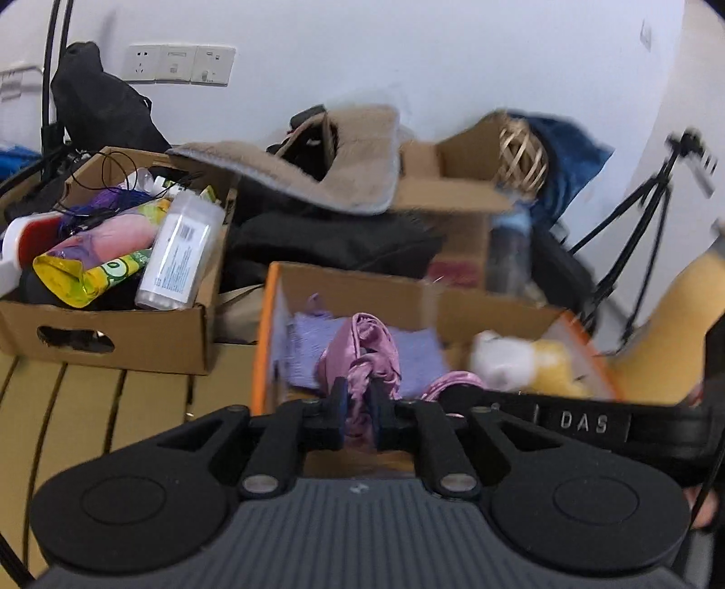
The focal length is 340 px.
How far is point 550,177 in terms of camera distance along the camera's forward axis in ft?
2.161

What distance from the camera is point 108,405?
18.9 cm

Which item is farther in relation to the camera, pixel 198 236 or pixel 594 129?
pixel 594 129

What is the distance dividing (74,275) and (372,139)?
404 mm

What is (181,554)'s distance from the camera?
3.6 cm

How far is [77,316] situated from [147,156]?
12.17 inches

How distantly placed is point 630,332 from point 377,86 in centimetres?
91.2

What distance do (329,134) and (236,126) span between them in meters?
0.319

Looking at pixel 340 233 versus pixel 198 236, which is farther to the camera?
pixel 340 233

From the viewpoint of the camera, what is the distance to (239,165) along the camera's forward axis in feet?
1.097

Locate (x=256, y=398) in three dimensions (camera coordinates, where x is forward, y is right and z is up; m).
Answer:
(0.161, -0.052, -0.049)

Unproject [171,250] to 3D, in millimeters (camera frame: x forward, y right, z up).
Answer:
(195, -124, 34)

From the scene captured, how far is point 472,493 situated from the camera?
56mm

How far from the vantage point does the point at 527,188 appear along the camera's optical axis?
0.681 m

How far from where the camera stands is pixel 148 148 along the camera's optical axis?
427 millimetres

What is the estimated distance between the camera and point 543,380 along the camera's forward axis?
28.1cm

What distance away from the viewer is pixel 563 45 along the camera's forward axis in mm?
596

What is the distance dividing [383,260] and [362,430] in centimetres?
20.1

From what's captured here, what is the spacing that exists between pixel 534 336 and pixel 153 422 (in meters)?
0.391

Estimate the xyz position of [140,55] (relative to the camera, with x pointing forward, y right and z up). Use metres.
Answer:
(0.456, -0.467, 0.524)

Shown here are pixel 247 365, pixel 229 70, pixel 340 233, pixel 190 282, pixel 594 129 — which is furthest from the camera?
pixel 594 129

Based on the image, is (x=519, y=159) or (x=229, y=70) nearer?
(x=229, y=70)

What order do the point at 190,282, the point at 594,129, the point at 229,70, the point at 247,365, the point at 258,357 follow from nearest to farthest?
the point at 258,357, the point at 190,282, the point at 247,365, the point at 229,70, the point at 594,129
